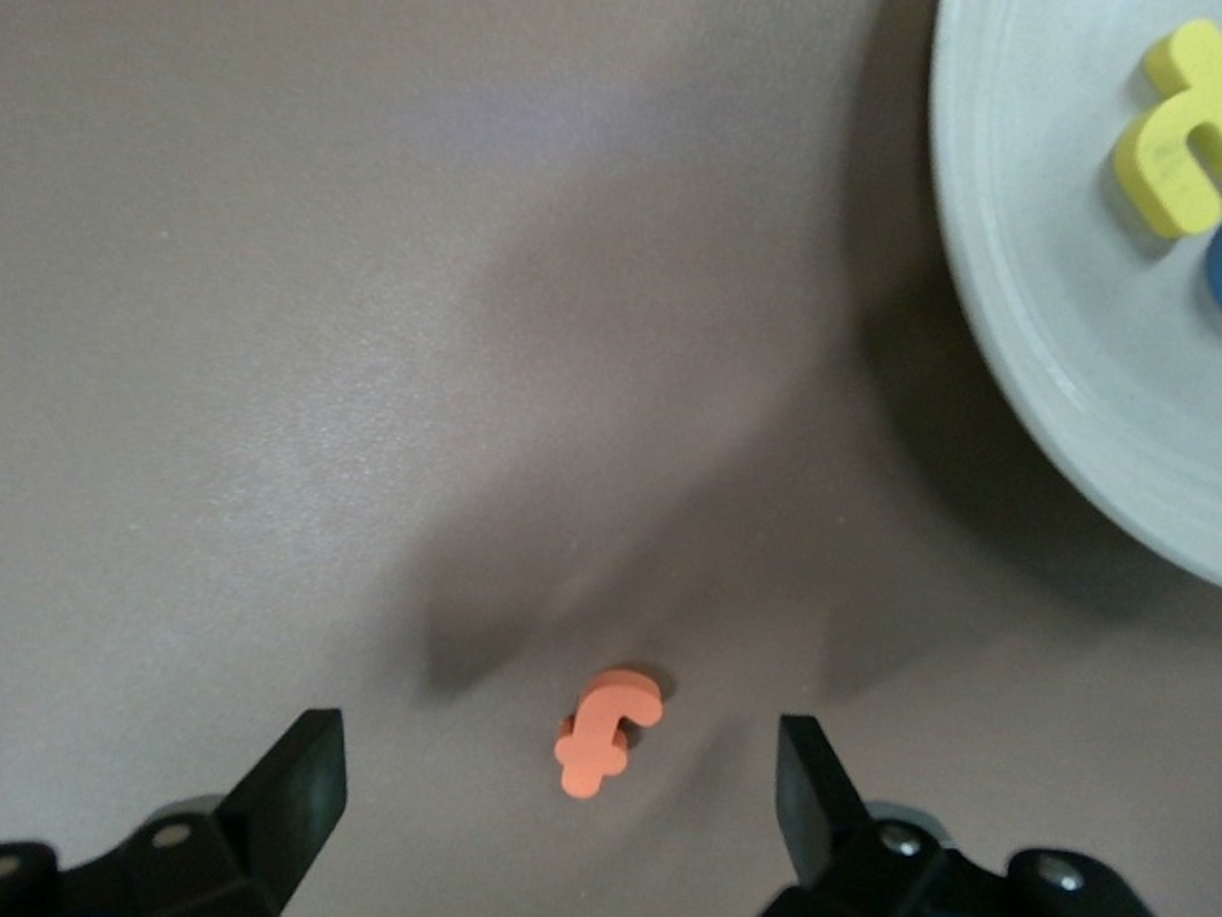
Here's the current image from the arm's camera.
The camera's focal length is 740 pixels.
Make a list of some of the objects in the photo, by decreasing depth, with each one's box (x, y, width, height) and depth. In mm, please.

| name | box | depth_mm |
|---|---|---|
| orange foam letter | [554, 669, 109, 130] | 168 |
| white round plate | [932, 0, 290, 583] | 150 |
| yellow foam letter | [1113, 19, 109, 220] | 138 |

